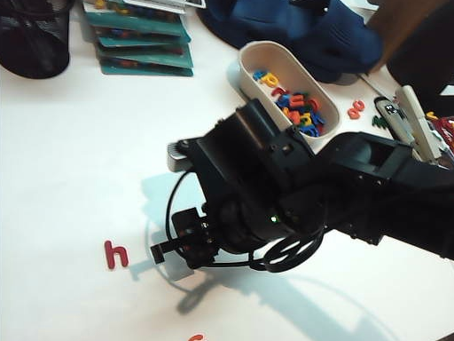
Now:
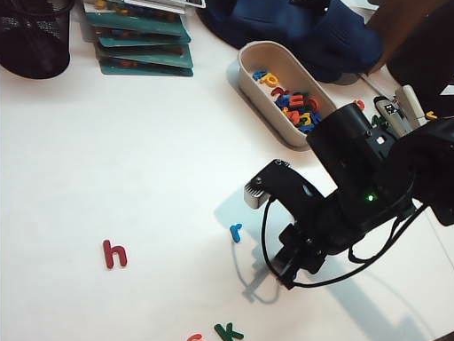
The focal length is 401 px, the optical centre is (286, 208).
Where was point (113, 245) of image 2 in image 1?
[114, 246]
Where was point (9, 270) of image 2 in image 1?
[9, 270]
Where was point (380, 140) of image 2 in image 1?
moved
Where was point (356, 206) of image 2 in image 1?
moved
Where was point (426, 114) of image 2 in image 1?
[427, 114]
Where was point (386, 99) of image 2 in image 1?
[386, 99]
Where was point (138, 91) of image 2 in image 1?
[138, 91]
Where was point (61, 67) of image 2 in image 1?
[61, 66]
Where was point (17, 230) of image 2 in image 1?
[17, 230]
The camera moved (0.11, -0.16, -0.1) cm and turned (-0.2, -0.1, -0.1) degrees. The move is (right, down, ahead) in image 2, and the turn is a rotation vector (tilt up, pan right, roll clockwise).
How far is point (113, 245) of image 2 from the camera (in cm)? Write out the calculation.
Match in image 1: (114, 246)
Lens distortion: small
With the camera's turn undone = (114, 246) rotated by (0.2, 0.1, 0.1) degrees = (115, 244)
Disparity in x = 115 − 113 = 2 px, too small to triangulate
Depth ≈ 44.9 cm
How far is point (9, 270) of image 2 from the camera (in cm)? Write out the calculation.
Match in image 1: (9, 270)
Lens distortion: small
With the camera's turn undone = (9, 270) rotated by (0.2, 0.1, 0.1) degrees = (10, 268)
Disparity in y = 268 − 270 = -2 px, too small to triangulate
Depth ≈ 39.5 cm
